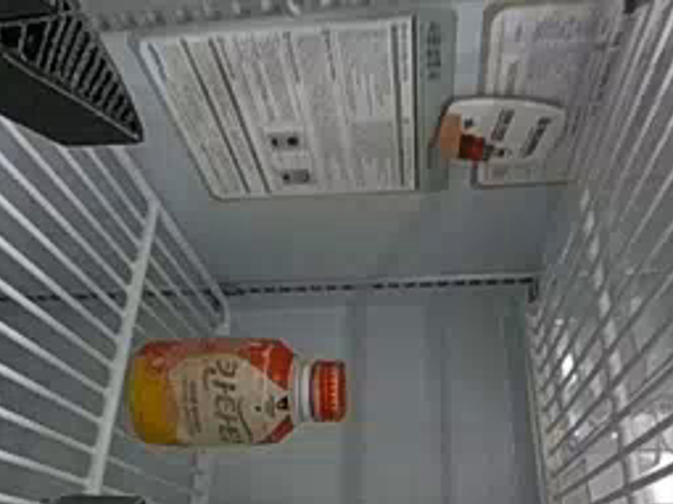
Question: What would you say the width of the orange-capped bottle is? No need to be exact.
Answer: Roughly 0.06 metres.

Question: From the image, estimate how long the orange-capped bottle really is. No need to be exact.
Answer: I'd put the orange-capped bottle at 0.13 metres.

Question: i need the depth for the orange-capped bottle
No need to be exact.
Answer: Estimated at 0.33 metres.

